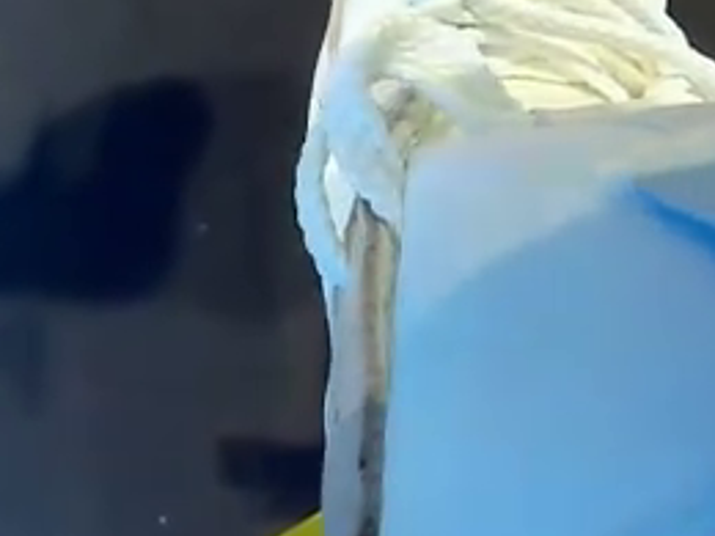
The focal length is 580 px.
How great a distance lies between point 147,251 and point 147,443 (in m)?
0.071

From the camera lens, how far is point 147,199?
20.9cm

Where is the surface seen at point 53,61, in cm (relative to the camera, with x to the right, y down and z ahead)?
(-13.9, -9.6, 23.0)

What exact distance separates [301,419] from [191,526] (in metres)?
0.061

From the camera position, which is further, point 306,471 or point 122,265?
point 122,265

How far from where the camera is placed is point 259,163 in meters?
0.199

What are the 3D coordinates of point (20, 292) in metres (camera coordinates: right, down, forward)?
(-0.144, 0.010, 0.220)

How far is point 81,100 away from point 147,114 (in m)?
0.039

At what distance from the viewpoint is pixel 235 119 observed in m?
0.203

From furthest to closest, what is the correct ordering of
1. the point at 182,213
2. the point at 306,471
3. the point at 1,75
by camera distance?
the point at 1,75, the point at 182,213, the point at 306,471

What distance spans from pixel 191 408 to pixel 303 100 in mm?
115

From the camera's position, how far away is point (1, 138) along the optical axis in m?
0.233

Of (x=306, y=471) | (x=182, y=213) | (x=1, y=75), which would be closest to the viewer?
(x=306, y=471)

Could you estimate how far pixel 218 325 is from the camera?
196mm

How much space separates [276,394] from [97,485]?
8.8 cm

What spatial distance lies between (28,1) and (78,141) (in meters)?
0.100

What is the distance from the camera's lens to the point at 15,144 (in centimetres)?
23.0

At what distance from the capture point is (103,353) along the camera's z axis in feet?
0.677

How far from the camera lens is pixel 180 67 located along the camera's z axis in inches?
8.33

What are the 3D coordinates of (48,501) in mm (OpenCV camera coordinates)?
(-131, 98, 207)

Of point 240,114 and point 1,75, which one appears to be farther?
point 1,75

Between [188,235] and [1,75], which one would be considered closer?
[188,235]

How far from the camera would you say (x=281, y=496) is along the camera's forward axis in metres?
0.185
